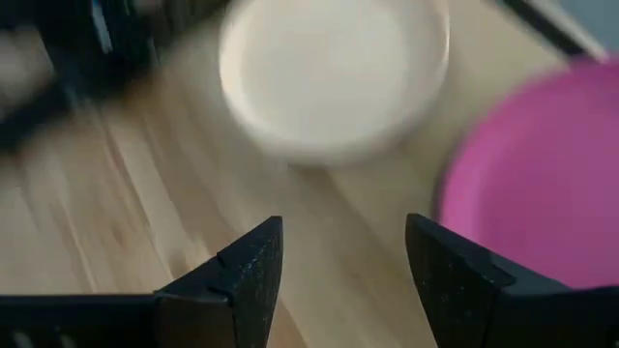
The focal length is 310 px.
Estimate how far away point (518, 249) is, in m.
0.190
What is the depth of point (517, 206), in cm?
19.4
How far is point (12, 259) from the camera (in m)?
0.358
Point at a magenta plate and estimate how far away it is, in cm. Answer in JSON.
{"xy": [542, 174], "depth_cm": 19.4}
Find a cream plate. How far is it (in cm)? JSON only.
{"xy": [333, 72], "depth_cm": 27.2}
